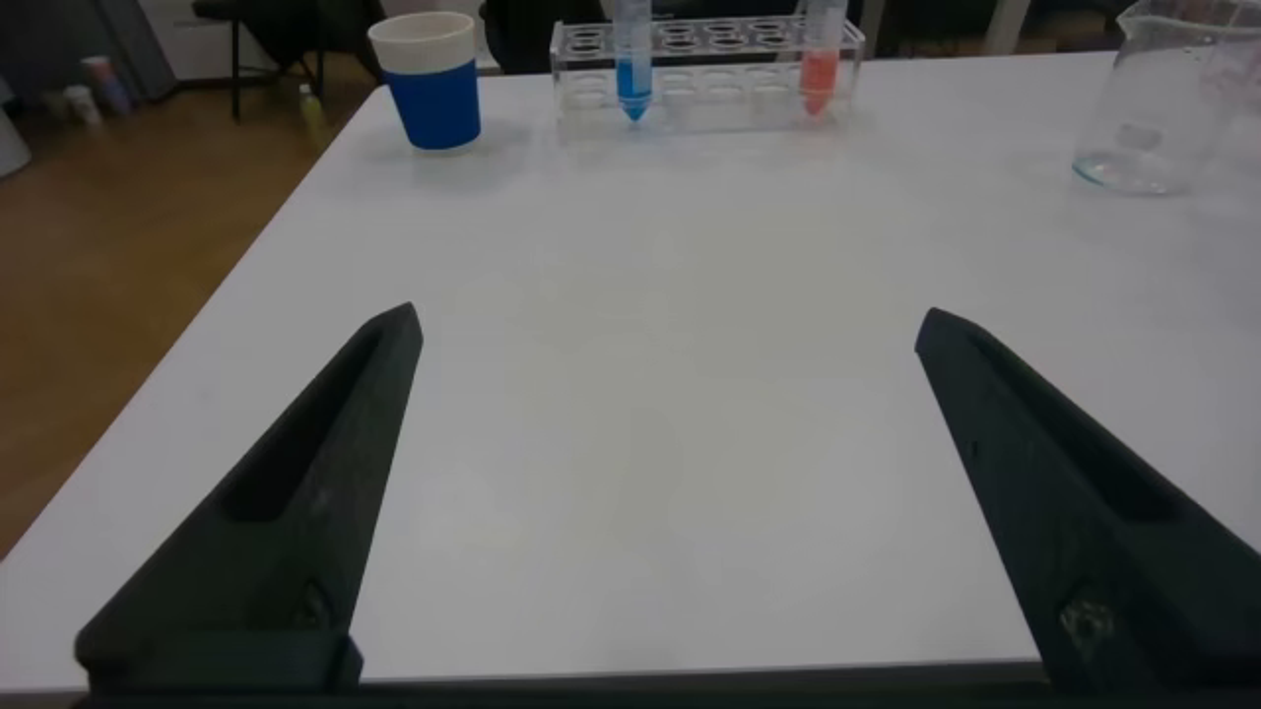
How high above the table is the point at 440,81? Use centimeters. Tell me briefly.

Its height is 6 cm.

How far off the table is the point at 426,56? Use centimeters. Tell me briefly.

Its height is 8 cm.

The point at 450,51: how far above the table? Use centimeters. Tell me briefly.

Its height is 8 cm.

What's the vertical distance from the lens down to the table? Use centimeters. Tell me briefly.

It's 22 cm up.

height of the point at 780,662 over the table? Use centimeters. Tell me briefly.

Its height is 0 cm.

